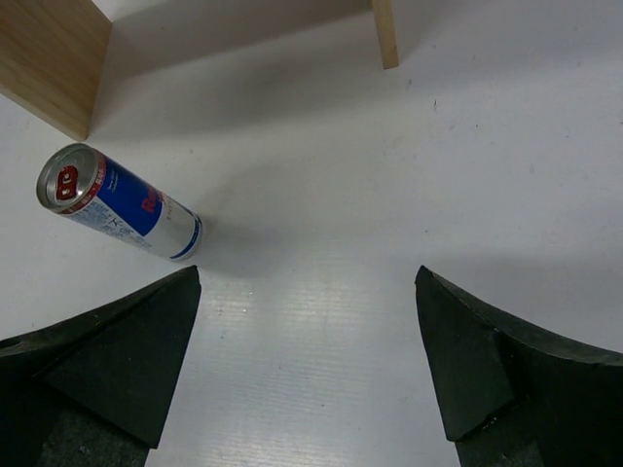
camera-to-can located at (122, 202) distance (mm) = 277
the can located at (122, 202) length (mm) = 136
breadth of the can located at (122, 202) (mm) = 49
